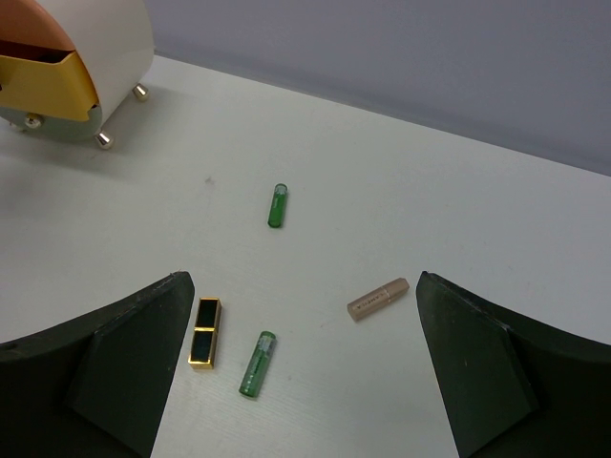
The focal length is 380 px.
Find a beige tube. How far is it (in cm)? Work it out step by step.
Position in the image: (379, 299)
Endpoints: (349, 314), (408, 283)
Size in the image = √((408 - 349)² + (314 - 283)²) = 67 px
Actual size ≈ 8.3 cm
Distance from the camera = focal length · actual size / size in the image = 380 · 8.3 / 67 = 47.1 cm
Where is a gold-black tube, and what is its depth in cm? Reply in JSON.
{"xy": [204, 332], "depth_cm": 40.5}
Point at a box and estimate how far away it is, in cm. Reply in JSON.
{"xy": [95, 49], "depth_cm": 47.3}
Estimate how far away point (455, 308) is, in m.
0.109
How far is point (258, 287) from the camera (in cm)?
46.1
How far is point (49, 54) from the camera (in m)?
0.436
